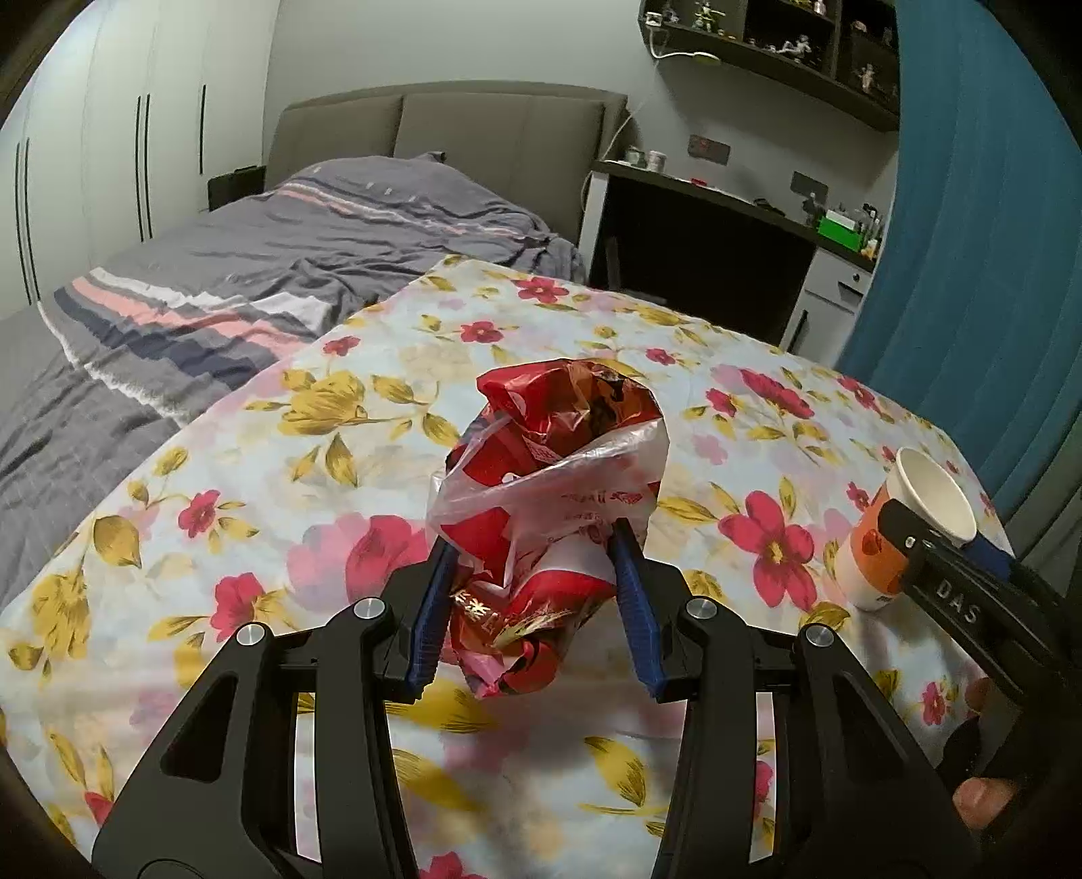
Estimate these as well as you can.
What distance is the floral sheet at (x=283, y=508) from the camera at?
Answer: 18.0 cm
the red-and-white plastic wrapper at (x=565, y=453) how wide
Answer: 4.5 cm
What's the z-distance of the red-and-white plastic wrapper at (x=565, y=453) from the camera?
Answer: 9.8 cm
